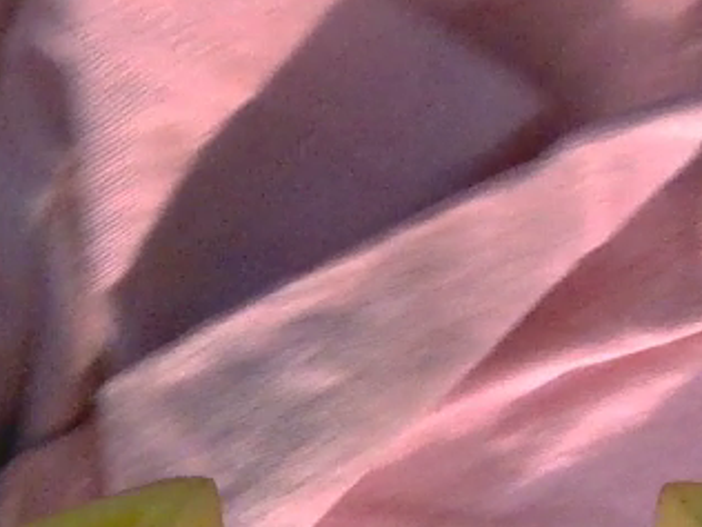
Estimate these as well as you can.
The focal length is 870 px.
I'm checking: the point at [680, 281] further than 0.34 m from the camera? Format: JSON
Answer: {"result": false}
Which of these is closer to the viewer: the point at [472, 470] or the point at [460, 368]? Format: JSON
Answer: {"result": "point at [460, 368]"}
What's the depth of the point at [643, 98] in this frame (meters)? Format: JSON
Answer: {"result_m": 0.152}
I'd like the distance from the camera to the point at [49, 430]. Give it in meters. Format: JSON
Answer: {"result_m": 0.141}
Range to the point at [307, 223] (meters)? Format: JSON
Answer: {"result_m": 0.134}
